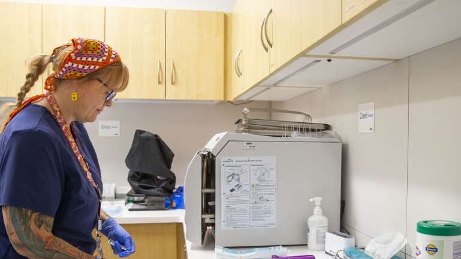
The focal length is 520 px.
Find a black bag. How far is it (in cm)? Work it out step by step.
Location: (150, 165)
Edges: (141, 129), (158, 195)
Span in the image = √((158 − 141)² + (195 − 129)²) = 68 px
Real span ≈ 33.1 cm
Distance from the camera = focal length × real span ÷ span in the image = 520 × 33.1 ÷ 68 = 253.1 cm
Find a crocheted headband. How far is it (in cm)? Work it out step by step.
Location: (82, 59)
Edges: (44, 81), (111, 47)
Span in the image = √((111 − 44)² + (81 − 47)²) = 75 px
Real span ≈ 19.1 cm
Distance from the camera = focal length × real span ÷ span in the image = 520 × 19.1 ÷ 75 = 132.4 cm
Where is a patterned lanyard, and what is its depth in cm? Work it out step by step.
Location: (78, 157)
Edges: (47, 91), (102, 256)
Span in the image = √((102 − 47)² + (256 − 91)²) = 174 px
Real span ≈ 45.9 cm
Distance from the camera = focal length × real span ÷ span in the image = 520 × 45.9 ÷ 174 = 137.2 cm
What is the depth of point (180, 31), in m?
2.494
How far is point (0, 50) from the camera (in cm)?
233.0
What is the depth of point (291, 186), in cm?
167.3
